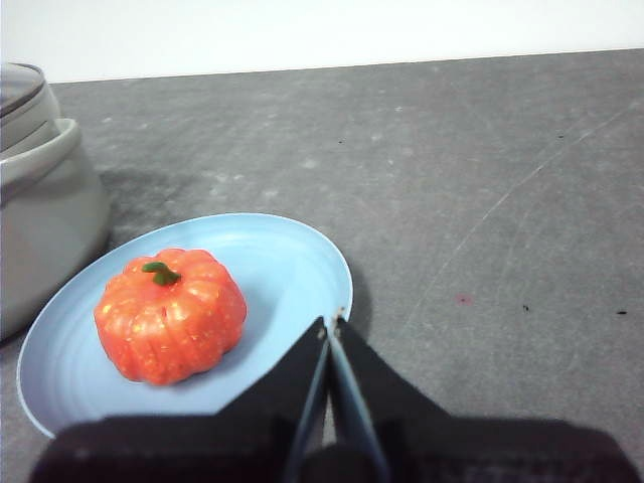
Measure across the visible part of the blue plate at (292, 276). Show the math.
True size: about 19.9 cm
Opposite edges: (31, 419), (315, 230)
Size in the image = sqrt((315 - 31)^2 + (419 - 230)^2) = 341 px
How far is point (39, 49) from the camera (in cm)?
84.5
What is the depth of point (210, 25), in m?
0.753
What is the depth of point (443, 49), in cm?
70.1
